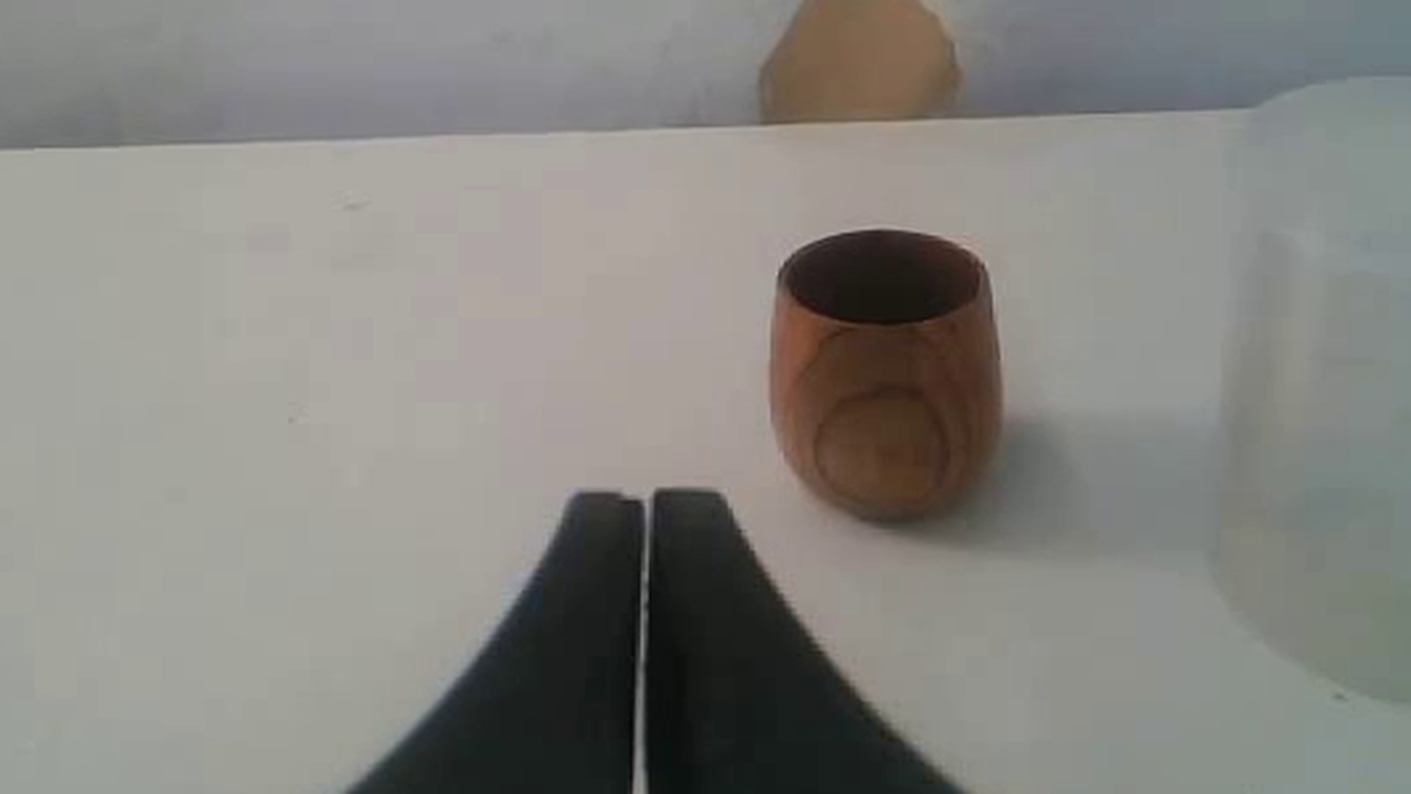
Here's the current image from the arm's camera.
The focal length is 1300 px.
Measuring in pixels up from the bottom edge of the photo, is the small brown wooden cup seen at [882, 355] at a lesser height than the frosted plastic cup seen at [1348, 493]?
no

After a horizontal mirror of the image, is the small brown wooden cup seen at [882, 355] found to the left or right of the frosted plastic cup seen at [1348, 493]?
right

